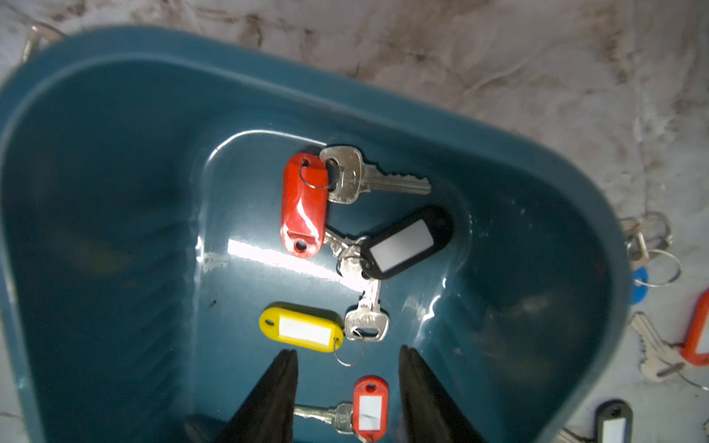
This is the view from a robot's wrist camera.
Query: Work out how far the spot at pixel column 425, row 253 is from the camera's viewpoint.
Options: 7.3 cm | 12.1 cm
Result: 12.1 cm
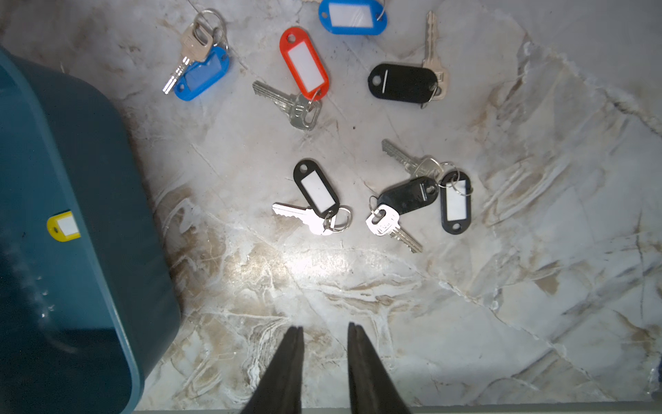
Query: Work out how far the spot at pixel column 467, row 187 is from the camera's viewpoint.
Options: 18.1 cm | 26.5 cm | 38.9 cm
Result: 18.1 cm
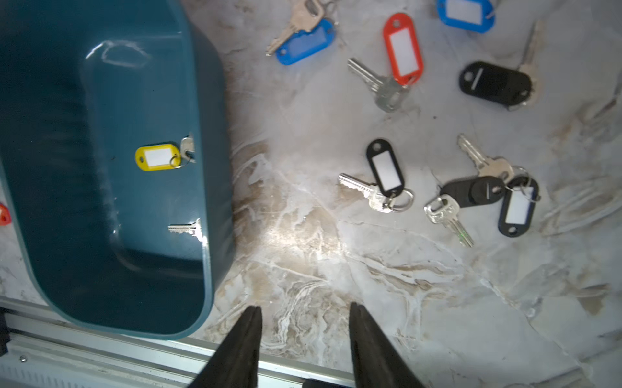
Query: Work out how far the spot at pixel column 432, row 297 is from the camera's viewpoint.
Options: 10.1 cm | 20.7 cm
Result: 20.7 cm
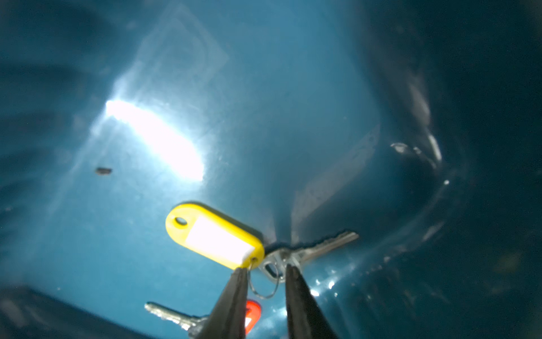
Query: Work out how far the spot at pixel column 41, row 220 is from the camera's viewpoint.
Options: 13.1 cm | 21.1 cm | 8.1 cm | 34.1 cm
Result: 8.1 cm
